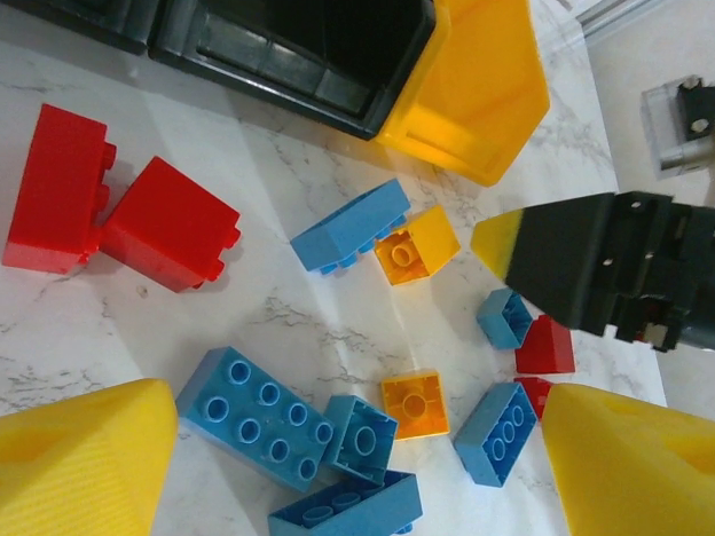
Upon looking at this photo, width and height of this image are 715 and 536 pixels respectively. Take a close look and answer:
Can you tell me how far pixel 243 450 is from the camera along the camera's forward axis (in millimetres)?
172

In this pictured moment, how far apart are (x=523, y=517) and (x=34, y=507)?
1.090ft

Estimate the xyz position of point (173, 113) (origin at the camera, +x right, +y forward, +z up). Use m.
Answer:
(-0.085, 0.205, 0.071)

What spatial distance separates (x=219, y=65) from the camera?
187mm

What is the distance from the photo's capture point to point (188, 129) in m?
0.21

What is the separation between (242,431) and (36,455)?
0.11 meters

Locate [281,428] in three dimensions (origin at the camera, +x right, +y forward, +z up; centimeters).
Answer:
(-3.2, 18.5, -6.7)

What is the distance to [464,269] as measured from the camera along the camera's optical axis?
33.0 cm

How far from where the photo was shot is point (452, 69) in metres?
0.36

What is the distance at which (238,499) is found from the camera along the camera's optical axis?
0.614 feet

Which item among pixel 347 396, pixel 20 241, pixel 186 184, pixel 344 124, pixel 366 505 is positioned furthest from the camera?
pixel 344 124

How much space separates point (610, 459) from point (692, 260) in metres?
0.14

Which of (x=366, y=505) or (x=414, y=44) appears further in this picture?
(x=414, y=44)

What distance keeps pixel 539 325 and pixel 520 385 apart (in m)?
0.06

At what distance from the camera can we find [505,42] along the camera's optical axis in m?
0.32

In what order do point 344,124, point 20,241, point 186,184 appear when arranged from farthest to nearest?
point 344,124, point 186,184, point 20,241

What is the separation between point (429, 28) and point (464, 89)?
0.14 meters

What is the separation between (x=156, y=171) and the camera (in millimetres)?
162

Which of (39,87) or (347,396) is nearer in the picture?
(39,87)

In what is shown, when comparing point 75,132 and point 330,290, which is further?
point 330,290

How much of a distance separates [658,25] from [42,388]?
0.83m

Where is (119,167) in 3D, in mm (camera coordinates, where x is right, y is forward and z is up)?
(-99, 184, 42)

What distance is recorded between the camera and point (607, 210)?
0.18 m
